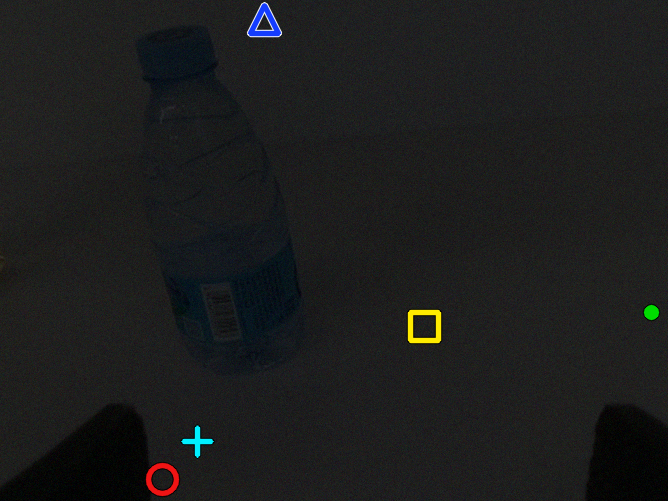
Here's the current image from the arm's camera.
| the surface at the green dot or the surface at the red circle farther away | The surface at the green dot |
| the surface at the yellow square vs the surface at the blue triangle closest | The surface at the yellow square |
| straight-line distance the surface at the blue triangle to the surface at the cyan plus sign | 14.1 in |
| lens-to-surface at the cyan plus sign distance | 14.0 in |
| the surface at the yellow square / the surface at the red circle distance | 6.1 in |
